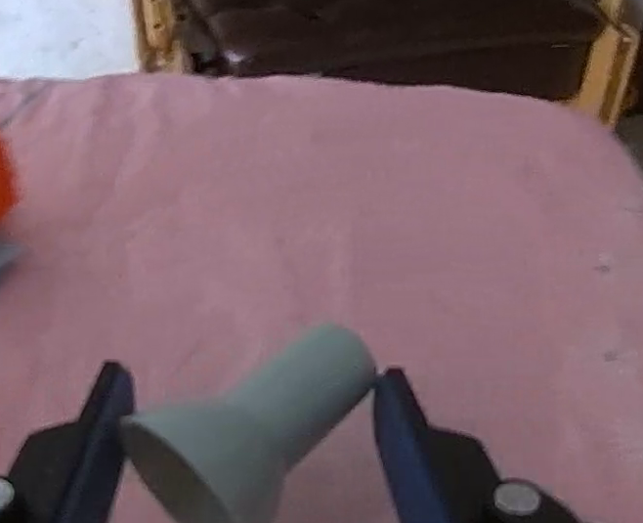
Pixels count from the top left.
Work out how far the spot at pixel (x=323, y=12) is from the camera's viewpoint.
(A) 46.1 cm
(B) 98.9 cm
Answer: B
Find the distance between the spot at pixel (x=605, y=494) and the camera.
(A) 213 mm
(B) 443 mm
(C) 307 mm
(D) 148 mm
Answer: D
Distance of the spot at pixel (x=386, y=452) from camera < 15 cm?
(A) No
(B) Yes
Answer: B
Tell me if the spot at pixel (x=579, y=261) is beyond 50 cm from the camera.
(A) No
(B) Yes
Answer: A
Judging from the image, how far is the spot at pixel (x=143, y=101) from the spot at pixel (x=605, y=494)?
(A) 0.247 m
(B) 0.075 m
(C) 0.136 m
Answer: A
